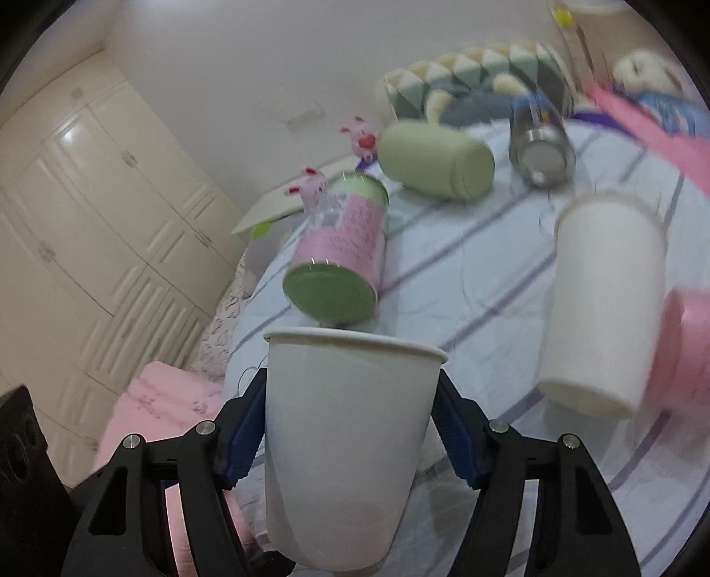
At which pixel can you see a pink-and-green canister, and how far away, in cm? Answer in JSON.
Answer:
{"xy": [342, 262], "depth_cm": 16.6}

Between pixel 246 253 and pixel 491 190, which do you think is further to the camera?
pixel 246 253

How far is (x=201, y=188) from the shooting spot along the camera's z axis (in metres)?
1.59

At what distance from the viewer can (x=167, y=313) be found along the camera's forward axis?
1439 millimetres

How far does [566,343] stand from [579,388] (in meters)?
0.02

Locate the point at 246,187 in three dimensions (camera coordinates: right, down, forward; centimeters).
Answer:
(-70.3, -79.6, 164.6)

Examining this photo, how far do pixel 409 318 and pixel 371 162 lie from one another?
0.74m

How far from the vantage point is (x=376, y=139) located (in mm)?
765

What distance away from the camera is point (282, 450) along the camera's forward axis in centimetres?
7.9

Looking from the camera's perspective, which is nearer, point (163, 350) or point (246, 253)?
point (246, 253)

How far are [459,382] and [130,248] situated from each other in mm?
1789

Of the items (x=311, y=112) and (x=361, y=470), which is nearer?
(x=361, y=470)

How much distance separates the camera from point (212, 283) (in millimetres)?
1713

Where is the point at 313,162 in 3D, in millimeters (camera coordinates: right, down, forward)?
(-201, -779, 1356)

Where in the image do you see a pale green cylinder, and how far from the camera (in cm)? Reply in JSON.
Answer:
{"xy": [436, 162], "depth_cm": 20.7}

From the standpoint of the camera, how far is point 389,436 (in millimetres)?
77

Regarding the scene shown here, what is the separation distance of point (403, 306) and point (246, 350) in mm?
157

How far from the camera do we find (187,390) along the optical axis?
0.75m

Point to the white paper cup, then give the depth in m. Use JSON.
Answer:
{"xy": [342, 448], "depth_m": 0.073}

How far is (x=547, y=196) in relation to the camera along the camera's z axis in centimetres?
17.6

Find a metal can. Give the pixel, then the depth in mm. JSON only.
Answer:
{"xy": [538, 141], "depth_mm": 155}

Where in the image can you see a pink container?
(688, 355)
